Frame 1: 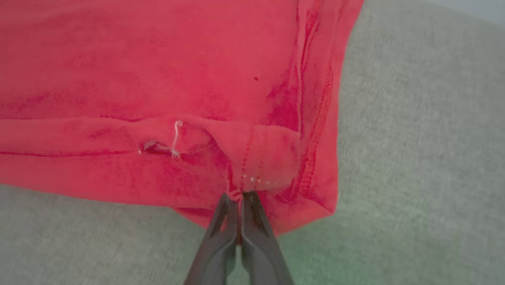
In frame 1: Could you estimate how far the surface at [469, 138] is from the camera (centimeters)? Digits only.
15.4
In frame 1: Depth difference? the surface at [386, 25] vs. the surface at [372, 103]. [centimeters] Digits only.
2.9
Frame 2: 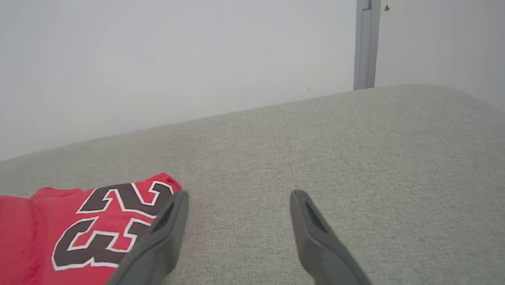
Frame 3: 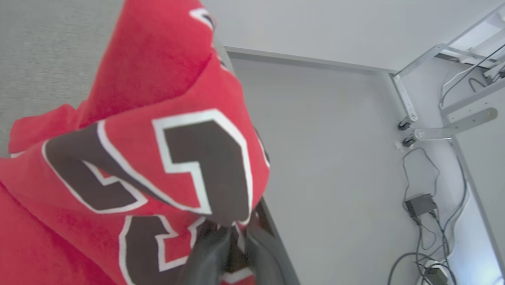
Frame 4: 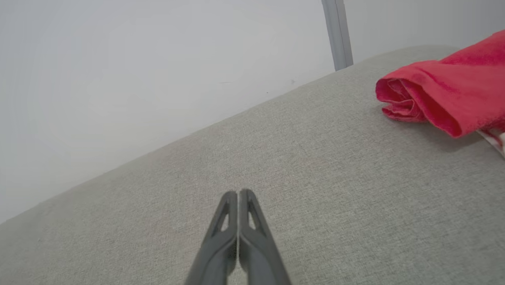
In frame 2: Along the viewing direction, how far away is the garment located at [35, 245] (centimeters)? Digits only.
19.4
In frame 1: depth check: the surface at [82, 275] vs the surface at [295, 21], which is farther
surface at [295, 21]
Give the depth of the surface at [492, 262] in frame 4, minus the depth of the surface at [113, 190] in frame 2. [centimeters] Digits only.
-7.6
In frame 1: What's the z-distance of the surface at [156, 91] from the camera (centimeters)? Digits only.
14.9
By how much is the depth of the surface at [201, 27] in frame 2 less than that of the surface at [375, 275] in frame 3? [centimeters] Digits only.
77.9
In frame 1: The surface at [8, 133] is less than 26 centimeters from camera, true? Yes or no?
Yes.
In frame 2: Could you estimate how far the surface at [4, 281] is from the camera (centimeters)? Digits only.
17.1
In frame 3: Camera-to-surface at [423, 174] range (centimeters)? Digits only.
178.6
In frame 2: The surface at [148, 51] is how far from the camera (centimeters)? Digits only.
55.3
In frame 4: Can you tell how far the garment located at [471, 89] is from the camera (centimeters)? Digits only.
20.4
